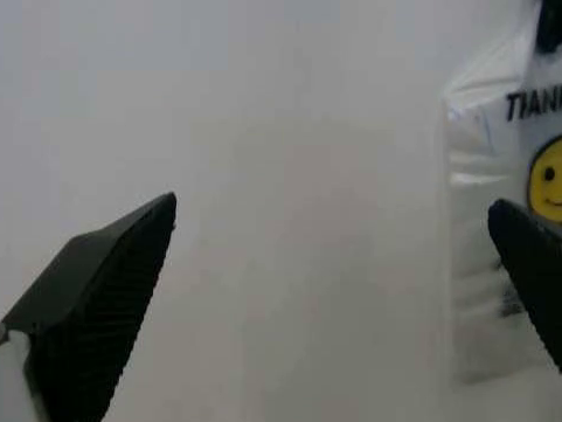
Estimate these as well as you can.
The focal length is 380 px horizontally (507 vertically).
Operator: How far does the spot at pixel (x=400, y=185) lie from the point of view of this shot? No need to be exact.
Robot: 47 cm
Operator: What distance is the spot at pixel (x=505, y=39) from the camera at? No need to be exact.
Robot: 45 cm
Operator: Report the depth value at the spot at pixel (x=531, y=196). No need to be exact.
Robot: 46 cm
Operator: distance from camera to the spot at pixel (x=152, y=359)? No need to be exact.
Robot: 50 cm
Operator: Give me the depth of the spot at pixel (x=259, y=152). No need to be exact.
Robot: 47 cm
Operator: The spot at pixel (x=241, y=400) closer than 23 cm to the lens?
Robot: no
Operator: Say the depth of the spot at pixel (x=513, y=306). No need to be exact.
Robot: 49 cm
